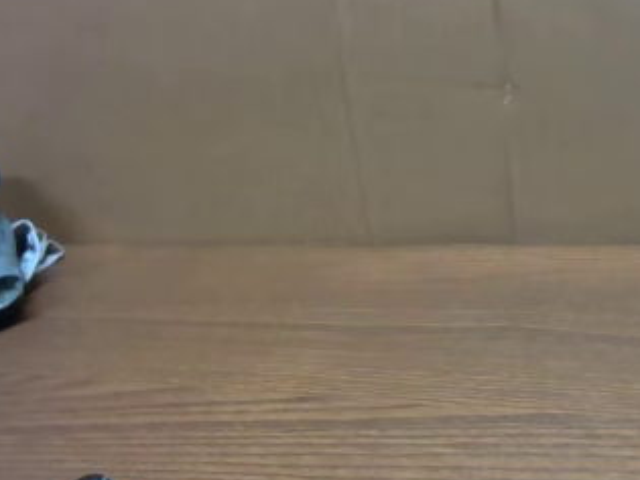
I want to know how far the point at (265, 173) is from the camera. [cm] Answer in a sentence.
Its depth is about 70.1 cm.
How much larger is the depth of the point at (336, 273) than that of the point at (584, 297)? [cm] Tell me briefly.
13.0 cm more distance.
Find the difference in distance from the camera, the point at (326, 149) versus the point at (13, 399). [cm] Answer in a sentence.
It's 14.3 cm deeper.
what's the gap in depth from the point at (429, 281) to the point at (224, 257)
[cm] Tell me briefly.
14.1 cm, approximately.
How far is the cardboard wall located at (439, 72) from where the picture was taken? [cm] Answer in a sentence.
Its depth is about 59.1 cm.
